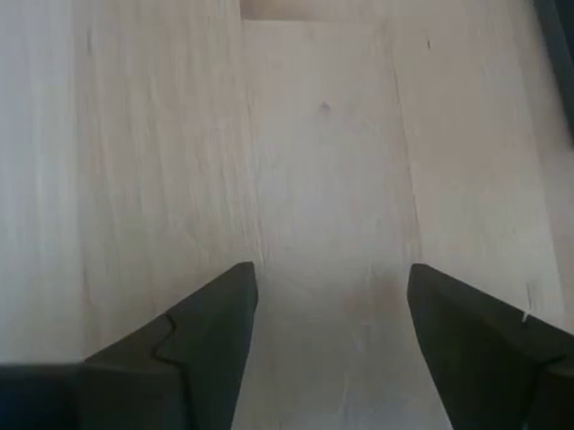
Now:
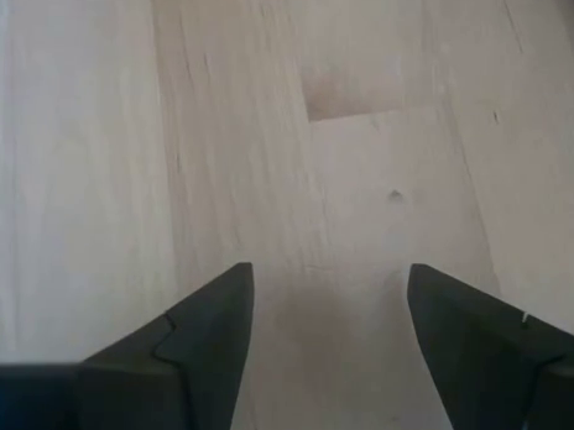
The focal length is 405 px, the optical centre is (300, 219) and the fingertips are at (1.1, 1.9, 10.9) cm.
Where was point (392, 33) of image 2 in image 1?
out of view
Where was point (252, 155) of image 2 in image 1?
[176, 46]
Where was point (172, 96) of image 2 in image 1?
out of view
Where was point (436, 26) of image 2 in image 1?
out of view
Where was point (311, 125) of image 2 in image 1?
[243, 23]
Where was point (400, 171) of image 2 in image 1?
[332, 83]
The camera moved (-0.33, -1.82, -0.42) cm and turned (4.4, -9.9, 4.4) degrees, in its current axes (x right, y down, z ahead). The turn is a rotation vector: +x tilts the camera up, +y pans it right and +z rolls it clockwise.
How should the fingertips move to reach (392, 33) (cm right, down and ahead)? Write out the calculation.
Match in image 1: out of view, so can't triangulate
Depth by eye ~ 13.9 cm
Right of the camera = (x - centre x) * depth / focal length = (392 - 300) * 13.9 / 405 = 3.2 cm
Down from the camera = (y - centre y) * depth / focal length = (33 - 219) * 13.9 / 405 = -6.4 cm
From the fingertips = (right, down, depth) - fingertips = (3.2, -6.4, 13.9) - (1.1, 1.9, 10.9) = (2.1, -8.3, 3.0) cm
Would closing now pinch that exact spot? no
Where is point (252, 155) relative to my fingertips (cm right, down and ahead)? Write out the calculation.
Match in image 1: (176, 46)
Lens distortion: small
With the camera's turn undone = (176, 46) rotated by (-4.4, 9.9, -4.4) degrees = (241, 94)
Parallax in y = 94 - 155 = -61 px
Pixels from centre = 94 - 219 = -125 px
Depth = (focal length * move down - pixels from centre * move ahead) / parallax = (405 * (-1.82) - (-125) * (-0.42)) / (-61) = (-737.1 - 52.5) / (-61) = -789.6 / (-61) = 12.9 cm
Right of the camera = (x - centre x) * depth / focal length = (252 - 300) * 12.9 / 405 = -1.5 cm
Down from the camera = (y - centre y) * depth / focal length = (155 - 219) * 12.9 / 405 = -2.0 cm
From the fingertips = (right, down, depth) - fingertips = (-1.5, -2.0, 12.9) - (1.1, 1.9, 10.9) = (-2.6, -3.9, 2.0) cm
Would closing now pinch that exact spot? no
